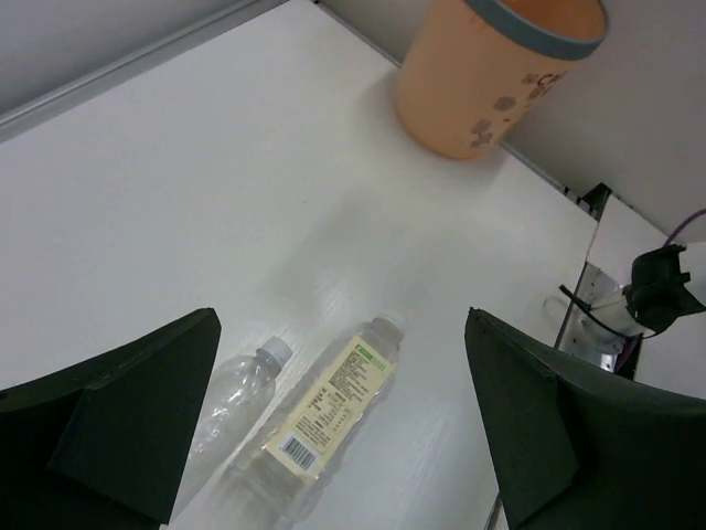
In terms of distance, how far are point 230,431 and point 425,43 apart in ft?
1.867

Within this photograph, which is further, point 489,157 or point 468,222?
point 489,157

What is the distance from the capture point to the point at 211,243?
0.520m

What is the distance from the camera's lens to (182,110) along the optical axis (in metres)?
0.595

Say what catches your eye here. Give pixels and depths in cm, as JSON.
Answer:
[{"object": "nearly bare bottle", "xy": [237, 391], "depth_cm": 45.3}, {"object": "cream-labelled bottle", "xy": [332, 403], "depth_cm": 40.1}]

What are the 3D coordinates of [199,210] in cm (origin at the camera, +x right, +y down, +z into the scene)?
(-19.6, -6.8, 53.4)

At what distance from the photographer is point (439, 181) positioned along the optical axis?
69.7 cm

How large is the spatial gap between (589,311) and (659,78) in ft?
1.265

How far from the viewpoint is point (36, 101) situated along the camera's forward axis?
0.541m

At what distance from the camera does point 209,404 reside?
43.7cm

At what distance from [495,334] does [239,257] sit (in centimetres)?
44.4

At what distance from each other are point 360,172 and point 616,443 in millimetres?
610

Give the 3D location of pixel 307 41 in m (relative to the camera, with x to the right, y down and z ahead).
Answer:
(-0.088, -0.392, 0.752)

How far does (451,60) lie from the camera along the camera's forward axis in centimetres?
59.0

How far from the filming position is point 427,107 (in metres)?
0.667

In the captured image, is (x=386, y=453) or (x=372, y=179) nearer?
(x=386, y=453)

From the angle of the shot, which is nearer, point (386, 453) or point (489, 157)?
point (386, 453)

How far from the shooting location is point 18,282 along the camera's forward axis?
0.432 meters
